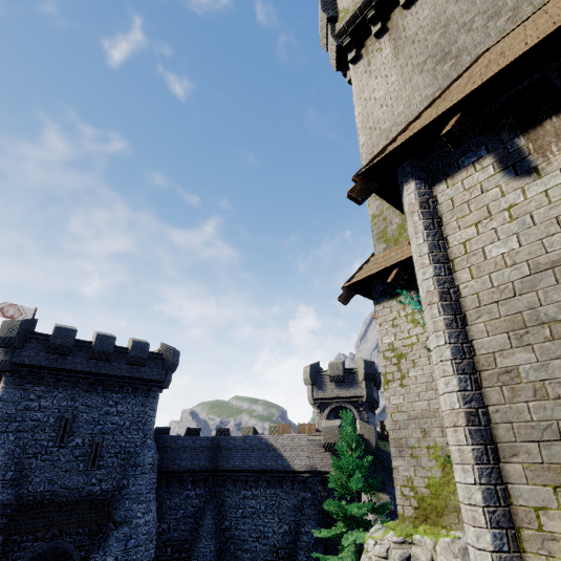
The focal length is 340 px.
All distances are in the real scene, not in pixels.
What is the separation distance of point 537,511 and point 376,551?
4.52 m

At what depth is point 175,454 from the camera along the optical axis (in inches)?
1062

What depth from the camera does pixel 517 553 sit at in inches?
119

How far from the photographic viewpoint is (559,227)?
3646 mm

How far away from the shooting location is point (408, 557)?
19.6 feet

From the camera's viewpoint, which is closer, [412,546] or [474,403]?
[474,403]

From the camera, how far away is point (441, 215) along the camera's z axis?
4.87 metres

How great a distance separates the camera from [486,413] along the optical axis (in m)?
3.61

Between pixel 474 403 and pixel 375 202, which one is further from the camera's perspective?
pixel 375 202

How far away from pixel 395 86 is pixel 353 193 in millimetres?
7920

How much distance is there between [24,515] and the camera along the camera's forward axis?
1905 cm

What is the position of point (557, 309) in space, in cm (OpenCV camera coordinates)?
(290, 31, 342)

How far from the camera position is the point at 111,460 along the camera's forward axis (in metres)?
23.0

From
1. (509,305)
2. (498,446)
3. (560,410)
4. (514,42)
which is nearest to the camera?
(560,410)

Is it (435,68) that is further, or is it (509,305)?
(435,68)

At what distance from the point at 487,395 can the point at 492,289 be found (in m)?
1.25

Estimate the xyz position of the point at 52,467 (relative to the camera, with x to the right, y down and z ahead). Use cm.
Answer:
(-1424, 1175, 2099)

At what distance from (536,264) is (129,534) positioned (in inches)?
1073

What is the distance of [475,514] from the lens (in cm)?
327

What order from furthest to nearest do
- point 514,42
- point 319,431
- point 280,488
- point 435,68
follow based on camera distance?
point 319,431 → point 280,488 → point 435,68 → point 514,42

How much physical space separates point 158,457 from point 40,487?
24.0ft

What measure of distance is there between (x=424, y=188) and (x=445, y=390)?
301 cm

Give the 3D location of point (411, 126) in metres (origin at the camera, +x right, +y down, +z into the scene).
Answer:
(2.35, -2.74, 6.05)
